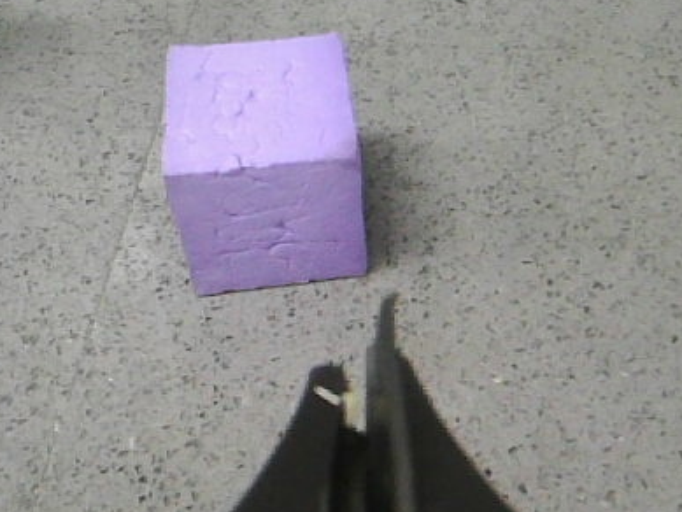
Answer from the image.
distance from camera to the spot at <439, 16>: 383 mm
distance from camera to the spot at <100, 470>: 258 mm
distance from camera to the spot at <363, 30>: 380 mm
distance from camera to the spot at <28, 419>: 269 mm
